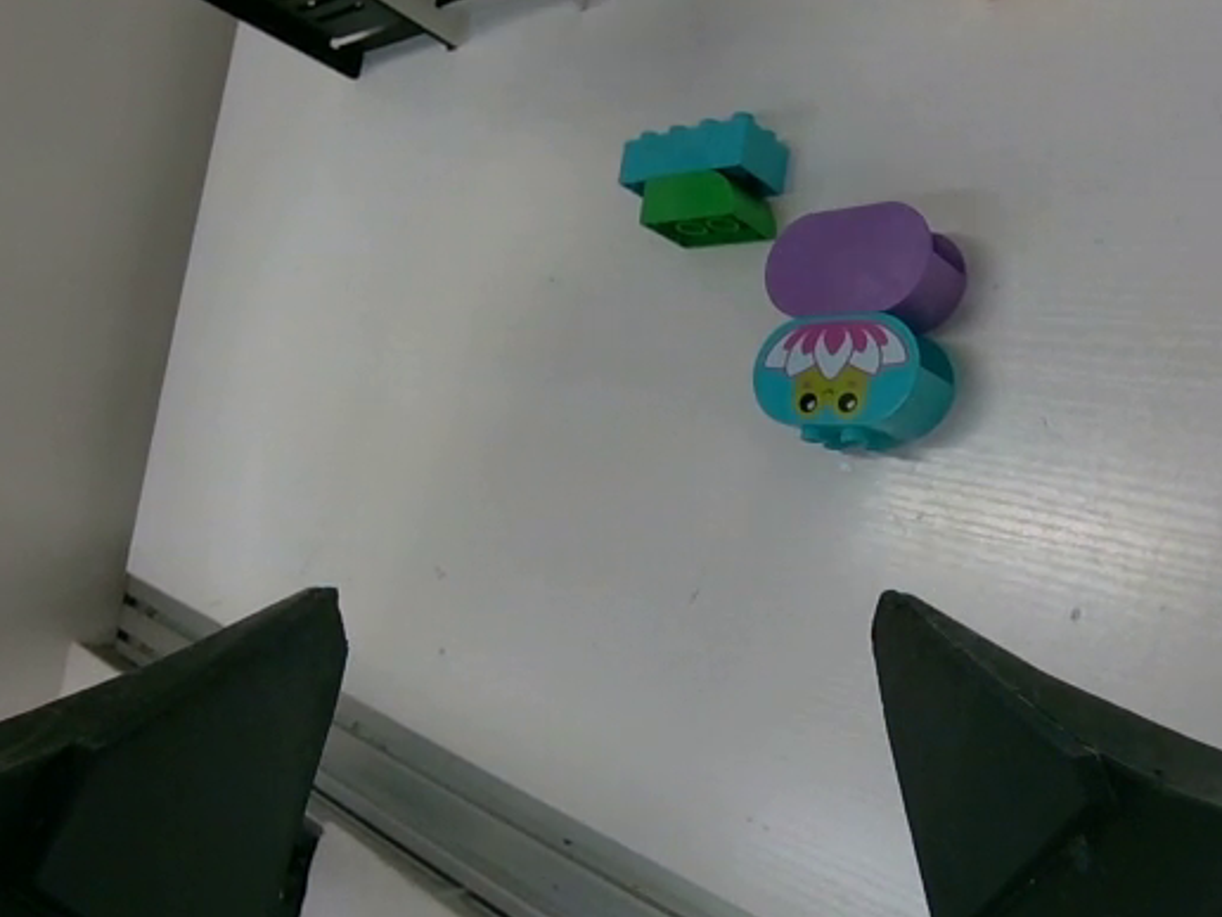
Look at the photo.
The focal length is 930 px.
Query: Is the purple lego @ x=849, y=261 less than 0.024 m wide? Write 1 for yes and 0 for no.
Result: 0
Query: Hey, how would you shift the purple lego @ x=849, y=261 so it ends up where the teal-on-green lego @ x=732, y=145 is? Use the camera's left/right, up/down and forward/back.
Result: Left by 0.036 m, up by 0.055 m, forward by 0.040 m
